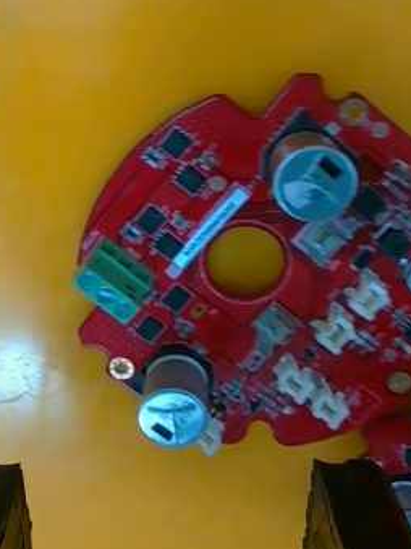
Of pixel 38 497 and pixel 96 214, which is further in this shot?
pixel 38 497

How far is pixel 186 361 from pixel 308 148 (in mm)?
63

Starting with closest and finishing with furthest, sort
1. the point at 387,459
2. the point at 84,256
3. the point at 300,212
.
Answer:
the point at 300,212
the point at 84,256
the point at 387,459

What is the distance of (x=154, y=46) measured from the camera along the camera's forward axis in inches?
5.19

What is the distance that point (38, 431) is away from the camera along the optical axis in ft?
0.60

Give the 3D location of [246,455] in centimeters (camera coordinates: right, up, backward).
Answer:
(1.2, -5.2, -19.6)

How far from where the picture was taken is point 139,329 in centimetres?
16.0

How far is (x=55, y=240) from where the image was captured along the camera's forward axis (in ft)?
0.50

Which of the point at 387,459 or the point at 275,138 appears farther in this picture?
the point at 387,459

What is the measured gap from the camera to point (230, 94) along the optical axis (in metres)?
0.14

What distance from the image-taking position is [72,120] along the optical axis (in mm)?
139

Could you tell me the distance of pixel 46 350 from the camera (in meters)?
0.17

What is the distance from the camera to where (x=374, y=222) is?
0.484 feet

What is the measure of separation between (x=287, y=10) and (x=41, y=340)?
102 millimetres

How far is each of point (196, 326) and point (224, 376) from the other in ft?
0.05

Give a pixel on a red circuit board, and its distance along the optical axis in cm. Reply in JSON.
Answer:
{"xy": [188, 198], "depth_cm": 14.6}

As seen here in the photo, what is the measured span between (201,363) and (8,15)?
9.3 centimetres

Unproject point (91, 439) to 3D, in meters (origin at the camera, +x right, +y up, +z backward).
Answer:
(-0.033, -0.046, -0.187)
